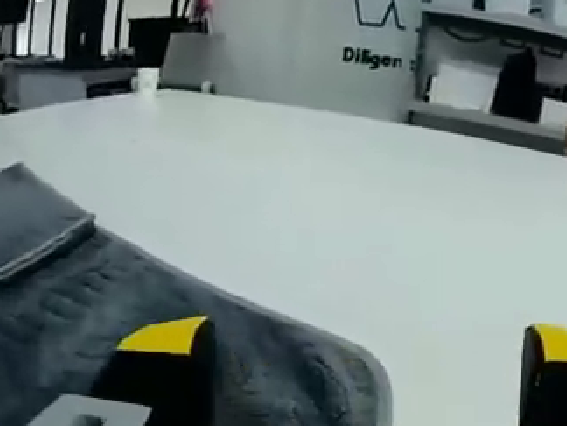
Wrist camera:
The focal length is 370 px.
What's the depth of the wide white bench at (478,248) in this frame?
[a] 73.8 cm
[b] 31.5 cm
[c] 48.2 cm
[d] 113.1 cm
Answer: [b] 31.5 cm
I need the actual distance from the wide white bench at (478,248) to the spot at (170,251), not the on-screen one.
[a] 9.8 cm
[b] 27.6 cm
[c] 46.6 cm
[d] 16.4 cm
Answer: [b] 27.6 cm
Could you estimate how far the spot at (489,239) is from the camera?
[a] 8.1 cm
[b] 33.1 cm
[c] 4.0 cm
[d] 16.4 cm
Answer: [b] 33.1 cm
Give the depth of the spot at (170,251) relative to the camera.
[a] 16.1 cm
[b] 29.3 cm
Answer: [b] 29.3 cm
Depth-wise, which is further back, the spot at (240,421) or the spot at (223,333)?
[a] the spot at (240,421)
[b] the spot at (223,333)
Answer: [b] the spot at (223,333)
